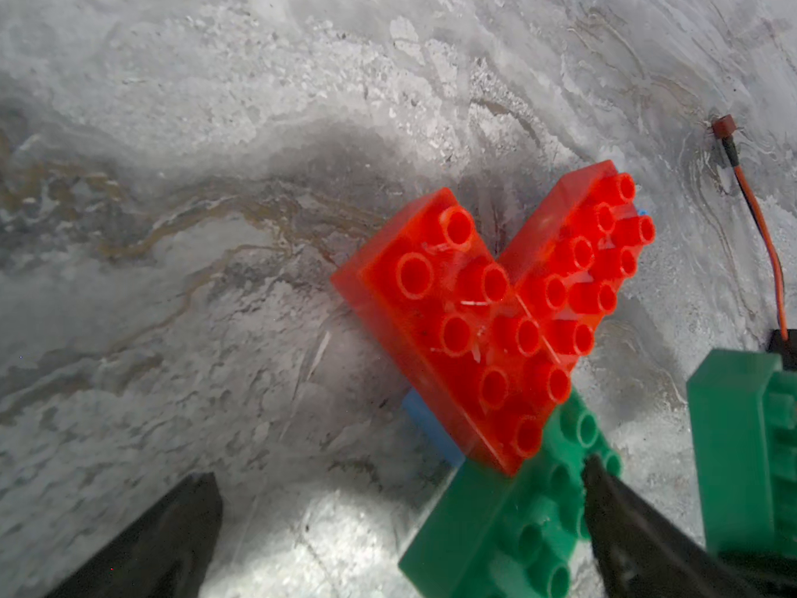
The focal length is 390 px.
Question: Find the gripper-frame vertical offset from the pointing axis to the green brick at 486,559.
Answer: 0.3 inches down

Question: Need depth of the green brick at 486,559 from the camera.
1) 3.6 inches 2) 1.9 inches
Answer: 1)

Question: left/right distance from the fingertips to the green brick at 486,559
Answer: 0.8 inches to the right

